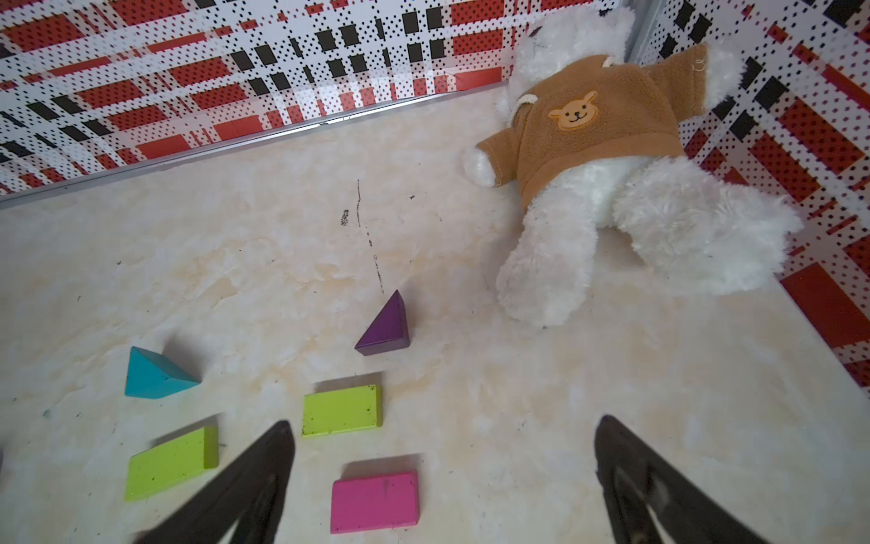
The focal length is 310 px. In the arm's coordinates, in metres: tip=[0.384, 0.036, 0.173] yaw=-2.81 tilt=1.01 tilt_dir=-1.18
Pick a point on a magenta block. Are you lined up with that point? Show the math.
Magenta block: at (374, 502)
Spot straight below the gripper: (456, 456)
Offset right in the picture ≈ -0.058 m
Offset up in the picture ≈ -0.027 m
Picture right, in the arm's axes = (cos(yaw), sin(yaw)) = (cos(-2.81), sin(-2.81)) = (-0.946, -0.326)
Picture up, in the arm's axes = (-sin(yaw), cos(yaw)) = (0.326, -0.946)
Move = offset right × picture right + offset up × picture up = -0.058 × (-0.946, -0.326) + (-0.027) × (0.326, -0.946) = (0.046, 0.044) m
New position = tip + move = (0.384, 0.036) + (0.046, 0.044) = (0.430, 0.080) m
Distance to move = √(0.046² + 0.044²) = 0.064 m
Lined up (within 0.02 m)? 0.064 ≥ 0.02, so no
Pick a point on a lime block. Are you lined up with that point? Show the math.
Lime block: at (341, 411)
Spot straight below the gripper: (456, 456)
Offset right in the picture ≈ -0.090 m
Offset up in the picture ≈ 0.028 m
Picture right, in the arm's axes = (cos(yaw), sin(yaw)) = (cos(-2.81), sin(-2.81)) = (-0.946, -0.326)
Picture up, in the arm's axes = (-sin(yaw), cos(yaw)) = (0.326, -0.946)
Move = offset right × picture right + offset up × picture up = -0.090 × (-0.946, -0.326) + 0.028 × (0.326, -0.946) = (0.094, 0.003) m
New position = tip + move = (0.384, 0.036) + (0.094, 0.003) = (0.478, 0.039) m
Distance to move = √(0.094² + 0.003²) = 0.094 m
Lined up (within 0.02 m)? 0.094 ≥ 0.02, so no
